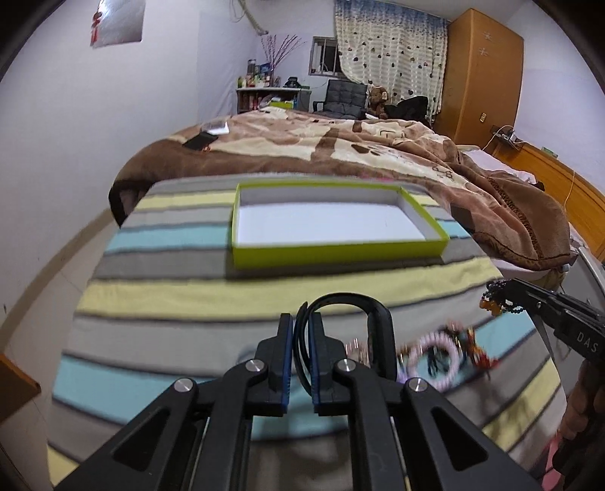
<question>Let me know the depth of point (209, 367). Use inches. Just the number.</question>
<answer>6.3</answer>
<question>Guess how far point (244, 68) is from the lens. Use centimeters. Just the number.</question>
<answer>191.9</answer>
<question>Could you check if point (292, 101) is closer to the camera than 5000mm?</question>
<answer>yes</answer>
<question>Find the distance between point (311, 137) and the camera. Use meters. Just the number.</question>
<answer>0.868</answer>
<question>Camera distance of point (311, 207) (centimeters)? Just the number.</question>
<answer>34.6</answer>
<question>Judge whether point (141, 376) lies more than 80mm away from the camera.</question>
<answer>yes</answer>
